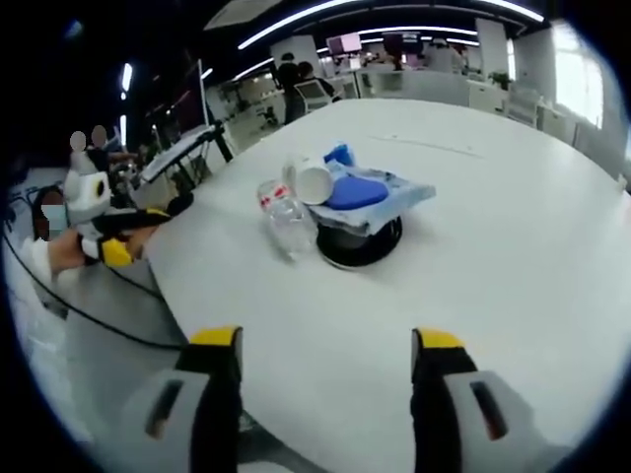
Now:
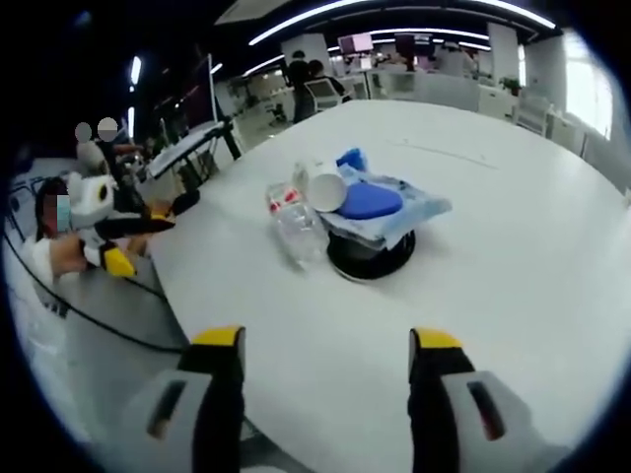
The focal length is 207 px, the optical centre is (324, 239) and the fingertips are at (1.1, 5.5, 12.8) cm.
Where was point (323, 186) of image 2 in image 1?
[310, 180]
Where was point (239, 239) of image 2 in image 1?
[232, 237]
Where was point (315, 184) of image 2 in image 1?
[302, 179]
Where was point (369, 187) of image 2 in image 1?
[356, 180]
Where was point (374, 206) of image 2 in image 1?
[360, 196]
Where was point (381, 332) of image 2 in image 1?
[371, 319]
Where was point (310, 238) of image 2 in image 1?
[299, 230]
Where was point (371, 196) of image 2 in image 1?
[357, 188]
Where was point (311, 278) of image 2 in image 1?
[301, 268]
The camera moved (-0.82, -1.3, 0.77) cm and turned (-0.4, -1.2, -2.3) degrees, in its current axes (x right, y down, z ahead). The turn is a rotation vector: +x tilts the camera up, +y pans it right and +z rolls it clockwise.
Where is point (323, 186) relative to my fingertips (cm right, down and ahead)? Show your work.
Match in image 1: (310, 180)
Lens distortion: small
With the camera's turn undone = (310, 180) rotated by (0.4, 1.2, 2.3) degrees = (317, 178)
Shift in y = 178 - 186 = -8 px, too small to triangulate
Depth ≈ 25.2 cm
Right of the camera ≈ -0.2 cm
Down from the camera ≈ -6.6 cm
Offset = (right, down, depth) - fingertips = (-0.2, -6.6, 25.2) - (1.1, 5.5, 12.8) = (-1.3, -12.1, 12.4) cm
Between the fingers? no
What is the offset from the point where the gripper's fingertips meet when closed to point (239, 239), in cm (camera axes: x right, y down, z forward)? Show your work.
Match in image 1: (232, 237)
Lens distortion: small
With the camera's turn undone = (232, 237) rotated by (0.4, 1.2, 2.3) degrees = (237, 232)
Shift in y = 232 - 239 = -7 px, too small to triangulate
Depth ≈ 32.6 cm
Right of the camera ≈ -14.3 cm
Down from the camera ≈ 0.1 cm
Offset = (right, down, depth) - fingertips = (-14.3, 0.1, 32.6) - (1.1, 5.5, 12.8) = (-15.4, -5.4, 19.8) cm
Between the fingers? no
